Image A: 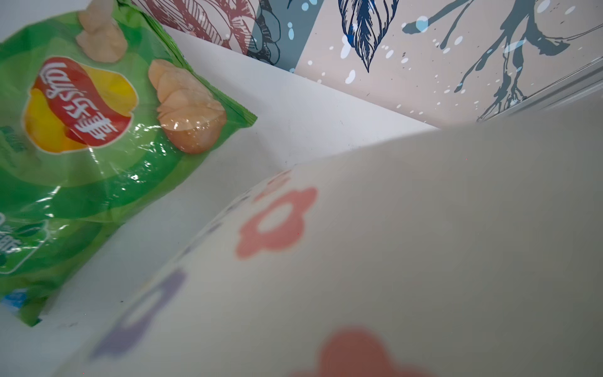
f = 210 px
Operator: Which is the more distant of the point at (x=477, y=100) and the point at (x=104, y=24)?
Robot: the point at (x=477, y=100)
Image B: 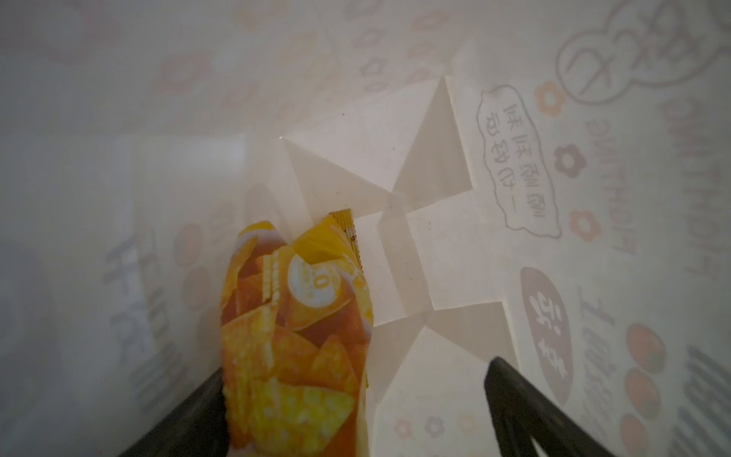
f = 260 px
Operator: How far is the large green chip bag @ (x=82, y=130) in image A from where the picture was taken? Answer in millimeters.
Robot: ~143 millimetres
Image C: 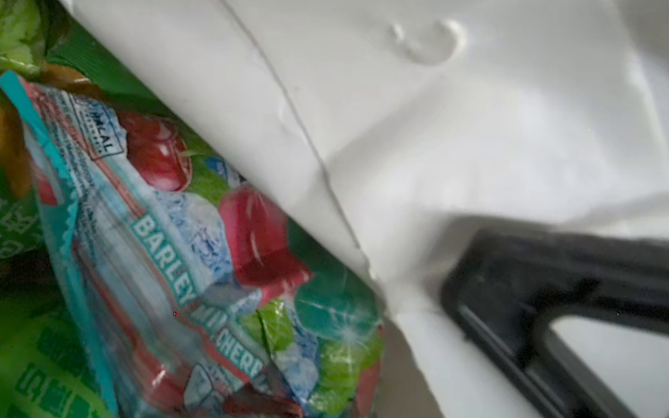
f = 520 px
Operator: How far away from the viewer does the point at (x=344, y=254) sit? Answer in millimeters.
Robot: ~100 millimetres
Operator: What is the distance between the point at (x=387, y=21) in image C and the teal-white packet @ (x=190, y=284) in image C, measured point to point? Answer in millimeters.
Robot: ~65 millimetres
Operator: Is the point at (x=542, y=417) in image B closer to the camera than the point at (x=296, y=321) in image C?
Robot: yep
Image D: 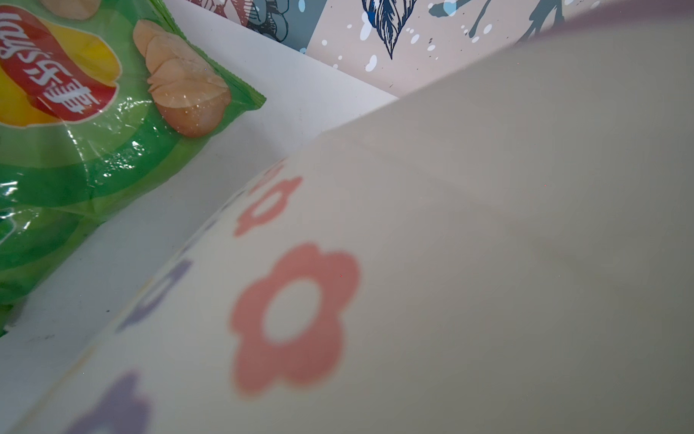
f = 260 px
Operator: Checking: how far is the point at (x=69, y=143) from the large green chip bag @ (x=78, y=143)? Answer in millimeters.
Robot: ~4 millimetres
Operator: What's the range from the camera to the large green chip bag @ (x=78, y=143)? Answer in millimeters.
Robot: ~149 millimetres
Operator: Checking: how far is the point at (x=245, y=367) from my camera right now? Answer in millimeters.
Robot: ~62 millimetres
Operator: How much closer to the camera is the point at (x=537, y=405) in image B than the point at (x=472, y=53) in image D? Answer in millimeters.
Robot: 389 millimetres
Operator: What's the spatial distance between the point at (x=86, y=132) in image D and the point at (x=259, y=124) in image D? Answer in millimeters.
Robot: ~174 millimetres
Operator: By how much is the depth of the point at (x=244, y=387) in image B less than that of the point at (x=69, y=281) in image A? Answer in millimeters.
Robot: 101 millimetres
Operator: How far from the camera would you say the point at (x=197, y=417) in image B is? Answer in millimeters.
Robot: ~67 millimetres
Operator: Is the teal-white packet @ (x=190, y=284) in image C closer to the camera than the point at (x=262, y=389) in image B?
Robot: nope
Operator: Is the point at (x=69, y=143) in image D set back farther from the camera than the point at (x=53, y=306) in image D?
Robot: nope
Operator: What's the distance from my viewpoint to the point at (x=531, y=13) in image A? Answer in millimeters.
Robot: ~346 millimetres
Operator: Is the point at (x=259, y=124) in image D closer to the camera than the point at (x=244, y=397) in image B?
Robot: nope
